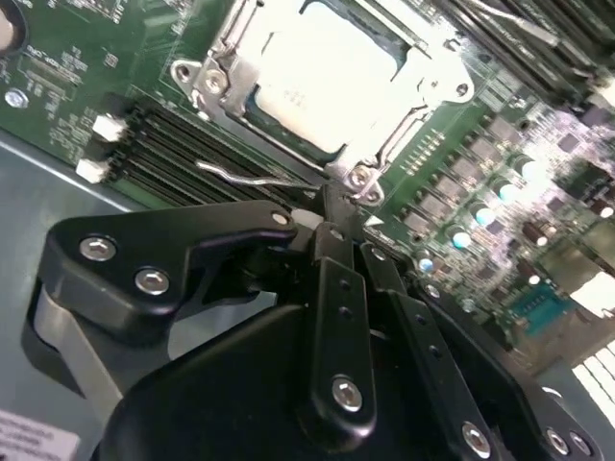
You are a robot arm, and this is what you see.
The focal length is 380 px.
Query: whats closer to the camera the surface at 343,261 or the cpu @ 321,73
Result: the surface at 343,261
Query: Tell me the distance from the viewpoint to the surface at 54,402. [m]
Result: 0.10 m
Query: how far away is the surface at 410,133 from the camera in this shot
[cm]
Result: 16 cm
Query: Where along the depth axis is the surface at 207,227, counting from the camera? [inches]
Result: 4 in
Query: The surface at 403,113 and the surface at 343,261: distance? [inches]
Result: 3 in
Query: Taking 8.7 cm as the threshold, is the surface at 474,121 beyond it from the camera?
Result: yes
